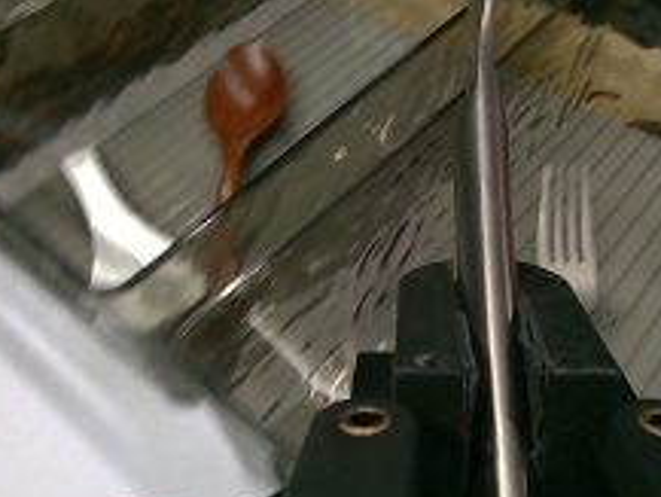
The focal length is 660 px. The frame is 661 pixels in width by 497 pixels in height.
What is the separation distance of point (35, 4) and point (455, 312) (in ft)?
0.979

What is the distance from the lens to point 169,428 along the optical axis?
0.809 ft

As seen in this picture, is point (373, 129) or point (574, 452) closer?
point (574, 452)

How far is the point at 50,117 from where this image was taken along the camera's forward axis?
1.114ft

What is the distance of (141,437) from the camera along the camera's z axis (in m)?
0.246

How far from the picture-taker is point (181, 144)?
0.342 m

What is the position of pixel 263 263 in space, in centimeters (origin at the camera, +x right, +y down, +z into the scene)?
(-2.2, 0.5, 23.3)

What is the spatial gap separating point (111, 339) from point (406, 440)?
21.5 cm

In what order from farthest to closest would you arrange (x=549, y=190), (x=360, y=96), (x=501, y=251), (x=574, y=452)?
1. (x=549, y=190)
2. (x=360, y=96)
3. (x=501, y=251)
4. (x=574, y=452)

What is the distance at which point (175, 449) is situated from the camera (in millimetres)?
241

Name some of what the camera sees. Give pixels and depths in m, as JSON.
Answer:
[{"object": "red spoon", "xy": [242, 102], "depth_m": 0.331}, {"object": "fork", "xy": [568, 236], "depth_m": 0.275}]

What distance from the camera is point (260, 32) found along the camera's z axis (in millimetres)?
395

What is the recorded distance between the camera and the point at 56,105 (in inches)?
13.39

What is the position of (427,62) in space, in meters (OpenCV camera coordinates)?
(0.038, -0.072, 0.255)

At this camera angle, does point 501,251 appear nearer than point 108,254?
Yes

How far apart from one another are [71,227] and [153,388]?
0.326ft

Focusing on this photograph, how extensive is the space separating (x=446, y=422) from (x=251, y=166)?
26.3cm

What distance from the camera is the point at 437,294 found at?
0.306 ft
